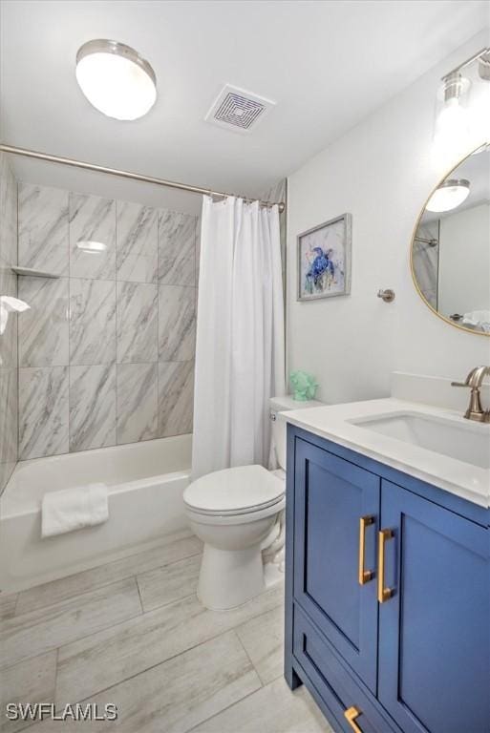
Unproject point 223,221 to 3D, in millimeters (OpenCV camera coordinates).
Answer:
(-131, -865, 1943)

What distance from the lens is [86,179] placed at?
6.86 ft

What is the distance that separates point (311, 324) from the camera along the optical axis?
6.38 feet

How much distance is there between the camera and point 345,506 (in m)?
0.84

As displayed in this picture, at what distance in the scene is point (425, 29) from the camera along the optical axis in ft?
3.54

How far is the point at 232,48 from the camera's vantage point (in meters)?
1.15

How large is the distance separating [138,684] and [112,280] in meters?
2.27

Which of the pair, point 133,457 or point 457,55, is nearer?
point 457,55

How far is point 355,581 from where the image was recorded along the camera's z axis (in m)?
0.82

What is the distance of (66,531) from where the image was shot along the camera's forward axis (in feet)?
5.10

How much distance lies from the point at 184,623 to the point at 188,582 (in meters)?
0.24

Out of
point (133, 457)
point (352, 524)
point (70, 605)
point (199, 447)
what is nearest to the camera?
point (352, 524)

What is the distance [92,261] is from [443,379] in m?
2.32

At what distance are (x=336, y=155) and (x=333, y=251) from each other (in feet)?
1.61

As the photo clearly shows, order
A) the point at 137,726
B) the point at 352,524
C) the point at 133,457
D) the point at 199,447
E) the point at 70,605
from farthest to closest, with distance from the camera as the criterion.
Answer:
the point at 133,457
the point at 199,447
the point at 70,605
the point at 137,726
the point at 352,524

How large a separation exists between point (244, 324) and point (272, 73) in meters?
1.13

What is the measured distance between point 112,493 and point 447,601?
1532 millimetres

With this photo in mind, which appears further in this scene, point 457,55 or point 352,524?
point 457,55

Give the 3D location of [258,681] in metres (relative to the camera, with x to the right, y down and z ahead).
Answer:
(0.05, 1.10, 1.13)

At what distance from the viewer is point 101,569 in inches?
67.0

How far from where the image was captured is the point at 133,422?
8.34 feet

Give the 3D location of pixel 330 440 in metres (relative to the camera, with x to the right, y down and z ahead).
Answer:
(0.23, 0.20, 0.88)

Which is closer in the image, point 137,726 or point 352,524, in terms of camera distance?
point 352,524
